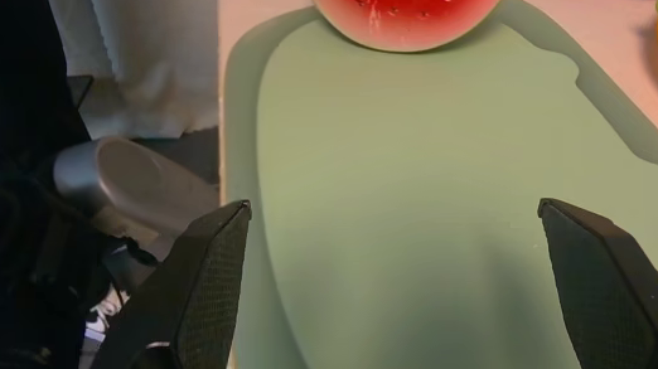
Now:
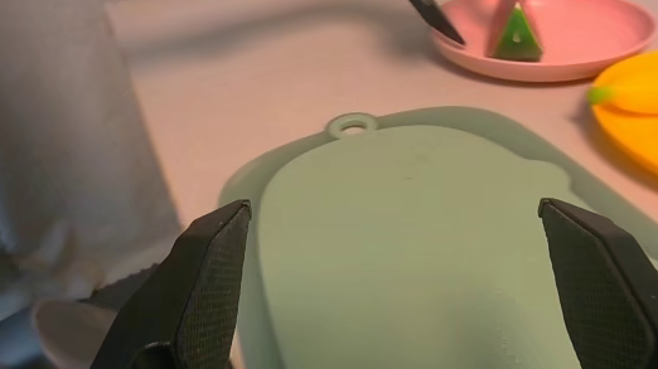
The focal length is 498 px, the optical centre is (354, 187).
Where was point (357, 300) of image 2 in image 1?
[341, 178]
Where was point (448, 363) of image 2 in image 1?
[407, 254]
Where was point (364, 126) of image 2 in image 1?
hidden
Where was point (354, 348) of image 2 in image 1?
[323, 220]
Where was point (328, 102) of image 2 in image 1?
out of view
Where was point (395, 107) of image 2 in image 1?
out of view
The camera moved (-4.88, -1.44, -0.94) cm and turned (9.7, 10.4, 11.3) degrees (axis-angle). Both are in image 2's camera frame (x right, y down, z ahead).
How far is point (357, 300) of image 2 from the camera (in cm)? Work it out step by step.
Same point in image 1: (341, 178)
Lens distortion: small
Corrected for the turn = (341, 178) rotated by (-9.7, -10.4, -11.3) degrees = (256, 275)
Shift in x = 256 - 357 = -101 px
Pixels from centre = 256 - 354 = -98 px
Depth = (focal length · move right - pixels from centre · move ahead) / shift = (498 · (-4.88) - (-98) · (-0.94)) / (-101) = (-2430.24 - 92.12) / (-101) = -2522.36 / (-101) = 25.0 cm
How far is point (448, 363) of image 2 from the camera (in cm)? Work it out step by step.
Same point in image 1: (407, 254)
Lens distortion: small
Corrected for the turn = (407, 254) rotated by (-9.7, -10.4, -11.3) degrees = (338, 339)
Shift in x = 338 - 448 = -110 px
Pixels from centre = 338 - 354 = -16 px
Depth = (focal length · move right - pixels from centre · move ahead) / shift = (498 · (-4.88) - (-16) · (-0.94)) / (-110) = (-2430.24 - 15.04) / (-110) = -2445.28 / (-110) = 22.2 cm
